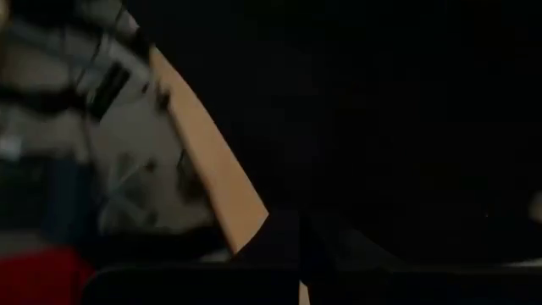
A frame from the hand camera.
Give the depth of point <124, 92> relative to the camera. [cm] Point <124, 92> sits about 78.0 centimetres away.
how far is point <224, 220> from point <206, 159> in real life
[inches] 5.2 inches or so.
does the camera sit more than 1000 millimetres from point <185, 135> no
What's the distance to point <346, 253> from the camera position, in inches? Roughly 2.4 inches from the viewpoint.
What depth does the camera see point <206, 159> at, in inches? Around 22.6 inches.
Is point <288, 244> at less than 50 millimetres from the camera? no
